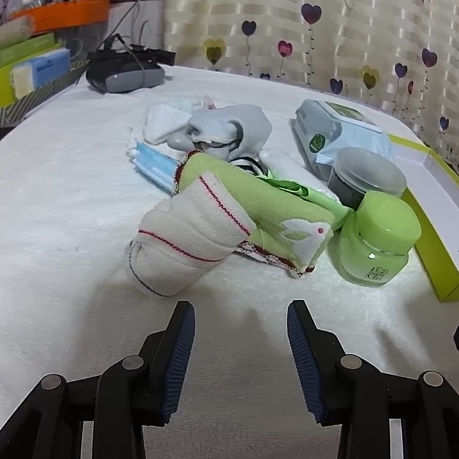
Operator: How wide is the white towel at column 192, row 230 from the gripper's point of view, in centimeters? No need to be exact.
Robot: Looks like 5 centimeters.
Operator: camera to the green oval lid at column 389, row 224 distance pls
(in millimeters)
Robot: About 171 millimeters.
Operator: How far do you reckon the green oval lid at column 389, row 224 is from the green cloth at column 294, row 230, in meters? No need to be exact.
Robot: ~0.07 meters
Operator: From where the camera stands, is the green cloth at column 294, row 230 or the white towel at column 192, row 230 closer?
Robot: The white towel, it seems.
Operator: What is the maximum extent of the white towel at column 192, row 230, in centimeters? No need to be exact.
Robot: Approximately 7 centimeters.
